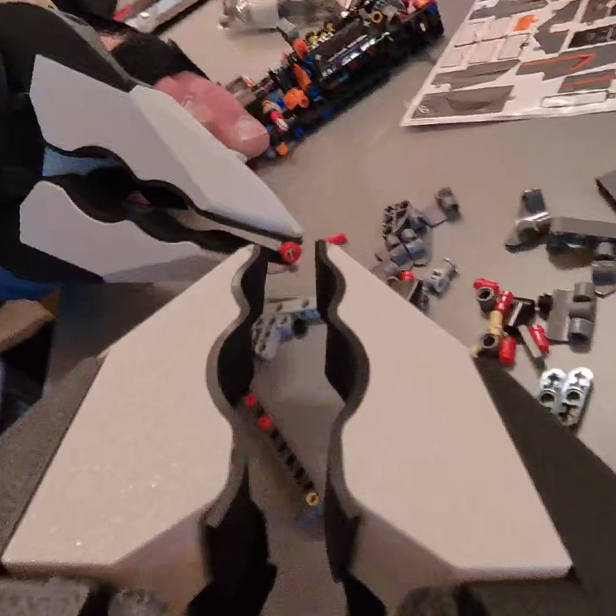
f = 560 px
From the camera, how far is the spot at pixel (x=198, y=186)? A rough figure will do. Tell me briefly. The depth of the spot at pixel (x=198, y=186) is 16 centimetres.
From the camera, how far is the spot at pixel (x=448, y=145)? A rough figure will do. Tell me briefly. The depth of the spot at pixel (x=448, y=145) is 32 centimetres.
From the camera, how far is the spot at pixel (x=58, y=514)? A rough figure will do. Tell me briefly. The depth of the spot at pixel (x=58, y=514) is 7 centimetres.
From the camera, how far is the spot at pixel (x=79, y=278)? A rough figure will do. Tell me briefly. The depth of the spot at pixel (x=79, y=278) is 18 centimetres.
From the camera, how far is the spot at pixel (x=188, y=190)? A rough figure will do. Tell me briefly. The depth of the spot at pixel (x=188, y=190) is 16 centimetres.
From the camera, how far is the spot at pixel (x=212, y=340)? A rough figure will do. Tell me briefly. The depth of the spot at pixel (x=212, y=340) is 10 centimetres.
